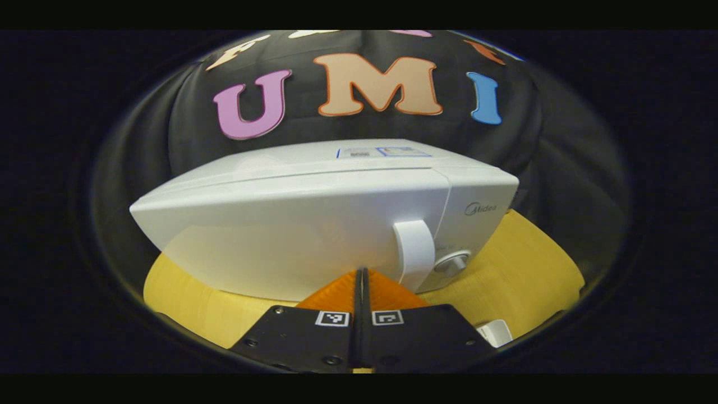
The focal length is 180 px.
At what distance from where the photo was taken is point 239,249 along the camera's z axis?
0.112 meters

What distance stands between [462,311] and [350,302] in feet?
0.764

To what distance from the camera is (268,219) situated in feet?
0.313

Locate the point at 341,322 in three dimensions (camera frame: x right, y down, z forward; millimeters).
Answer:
(-8, 57, 62)

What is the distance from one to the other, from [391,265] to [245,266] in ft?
0.422

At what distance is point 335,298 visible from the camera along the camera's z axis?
9.0 centimetres

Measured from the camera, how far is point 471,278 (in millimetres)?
251

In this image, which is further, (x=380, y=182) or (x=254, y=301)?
(x=254, y=301)

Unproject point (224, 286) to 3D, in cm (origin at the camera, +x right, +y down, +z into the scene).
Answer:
(-17.9, 12.1, 16.4)

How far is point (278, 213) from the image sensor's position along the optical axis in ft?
0.306

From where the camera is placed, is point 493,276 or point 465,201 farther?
point 493,276

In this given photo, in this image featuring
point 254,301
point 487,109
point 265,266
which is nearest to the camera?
point 265,266

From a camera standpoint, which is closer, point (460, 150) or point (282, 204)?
point (282, 204)

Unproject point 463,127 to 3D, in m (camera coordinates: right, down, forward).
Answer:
(0.296, -0.255, 0.404)

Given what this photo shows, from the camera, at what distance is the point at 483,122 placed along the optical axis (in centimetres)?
36.8

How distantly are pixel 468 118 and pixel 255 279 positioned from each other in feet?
1.984

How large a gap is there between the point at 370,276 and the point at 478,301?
24.1cm

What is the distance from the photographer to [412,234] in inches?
4.12

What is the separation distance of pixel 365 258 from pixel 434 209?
6.3cm

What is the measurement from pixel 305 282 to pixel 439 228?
12.7 cm

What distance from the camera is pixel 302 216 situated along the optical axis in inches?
3.80

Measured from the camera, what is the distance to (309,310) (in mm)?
69

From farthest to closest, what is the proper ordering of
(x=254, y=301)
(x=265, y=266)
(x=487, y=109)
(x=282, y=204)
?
(x=487, y=109)
(x=254, y=301)
(x=265, y=266)
(x=282, y=204)
